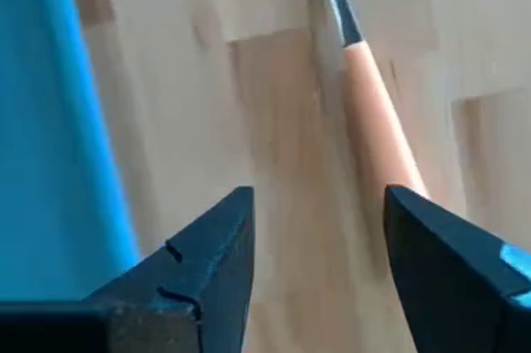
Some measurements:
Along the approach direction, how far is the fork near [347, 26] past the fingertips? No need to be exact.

0.10 meters

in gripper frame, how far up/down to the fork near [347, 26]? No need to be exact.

up 0.03 meters

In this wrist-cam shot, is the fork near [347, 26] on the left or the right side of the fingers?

right

